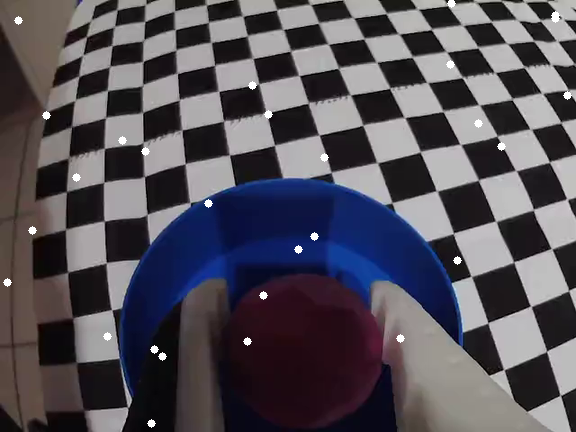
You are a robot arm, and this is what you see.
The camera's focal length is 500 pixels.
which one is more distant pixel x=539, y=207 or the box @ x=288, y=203 pixel x=539, y=207
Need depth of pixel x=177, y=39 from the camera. 264 millimeters
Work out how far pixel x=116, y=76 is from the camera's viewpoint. 250 millimeters
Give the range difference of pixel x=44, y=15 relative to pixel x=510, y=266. 814 millimeters
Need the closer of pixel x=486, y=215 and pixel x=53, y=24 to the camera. pixel x=486, y=215
